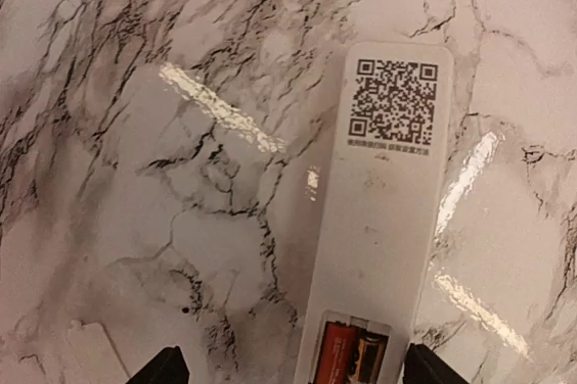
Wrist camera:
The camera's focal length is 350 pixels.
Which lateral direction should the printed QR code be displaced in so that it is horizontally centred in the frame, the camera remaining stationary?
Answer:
left
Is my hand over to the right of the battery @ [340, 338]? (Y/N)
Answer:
N
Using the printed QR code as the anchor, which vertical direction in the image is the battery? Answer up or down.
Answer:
down
